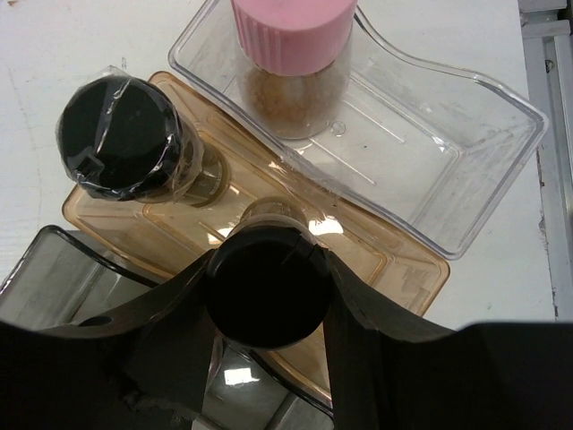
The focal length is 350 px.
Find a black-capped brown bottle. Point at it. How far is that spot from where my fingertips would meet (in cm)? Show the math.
Where the fingertips would meet: at (271, 259), depth ≈ 14.9 cm
Black-capped brown bottle: at (269, 300), depth ≈ 11.4 cm
Ahead = object depth − fingertip depth = 11.4 − 14.9 = -3.5 cm
Right of the fingertips ≈ 0.1 cm
Down from the fingertips ≈ 1.0 cm
Total distance = √(ahead² + right² + down²) = √((-3.5)² + 0.1² + 1.0²) = 3.6 cm
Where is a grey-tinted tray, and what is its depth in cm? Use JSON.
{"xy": [54, 270], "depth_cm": 17.5}
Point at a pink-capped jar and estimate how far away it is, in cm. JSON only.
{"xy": [291, 37], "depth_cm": 11.5}
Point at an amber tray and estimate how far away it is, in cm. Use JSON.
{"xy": [398, 270], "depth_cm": 19.8}
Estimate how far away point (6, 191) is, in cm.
22.0
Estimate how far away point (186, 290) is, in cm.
10.0
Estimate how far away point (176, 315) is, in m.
0.088
